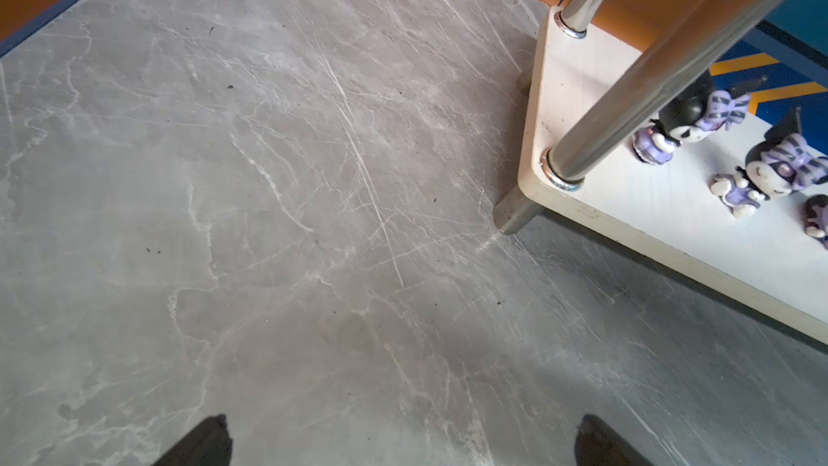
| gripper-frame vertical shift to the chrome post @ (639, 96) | Up: 66 millimeters. |
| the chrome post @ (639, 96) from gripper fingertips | 170 millimeters. |
